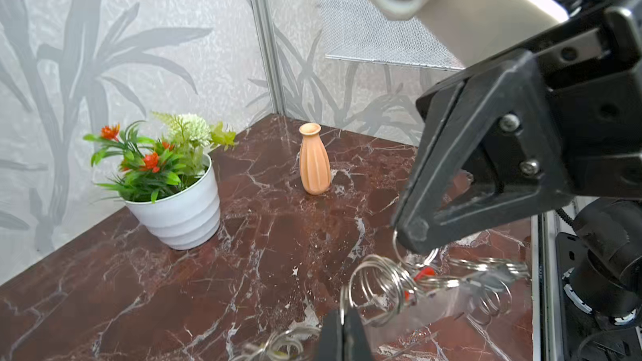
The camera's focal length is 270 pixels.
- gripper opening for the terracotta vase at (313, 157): 53 millimetres
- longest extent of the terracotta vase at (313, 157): 131 millimetres
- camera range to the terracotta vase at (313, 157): 493 millimetres
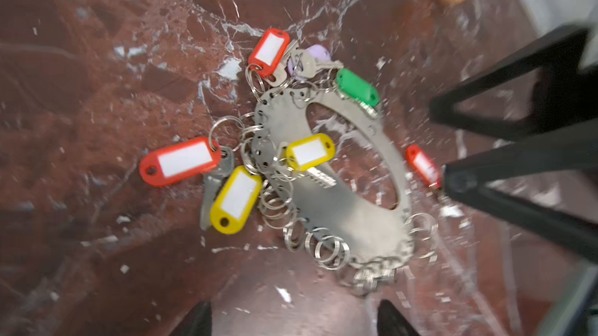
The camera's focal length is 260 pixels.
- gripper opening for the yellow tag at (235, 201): 23 millimetres
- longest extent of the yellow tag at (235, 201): 40 millimetres
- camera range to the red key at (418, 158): 251 millimetres
